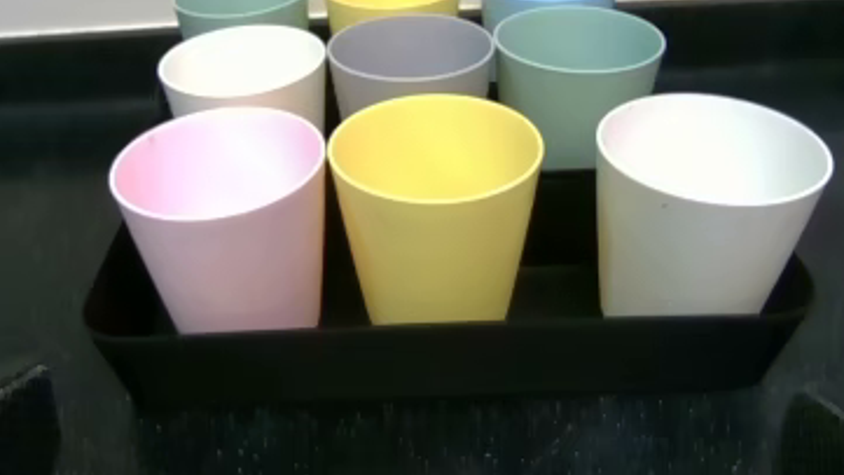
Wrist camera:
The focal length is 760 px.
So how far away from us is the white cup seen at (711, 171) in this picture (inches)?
About 11.6 inches from the camera.
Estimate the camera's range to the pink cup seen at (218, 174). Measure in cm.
31.3 centimetres, roughly.
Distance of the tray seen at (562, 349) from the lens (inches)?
11.0 inches from the camera.
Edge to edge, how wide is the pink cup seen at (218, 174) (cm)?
I'd say 7.0 centimetres.
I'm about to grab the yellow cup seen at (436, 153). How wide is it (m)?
Roughly 0.066 metres.
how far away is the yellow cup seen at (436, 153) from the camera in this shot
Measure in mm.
The camera is 317 millimetres from the yellow cup seen at (436, 153).
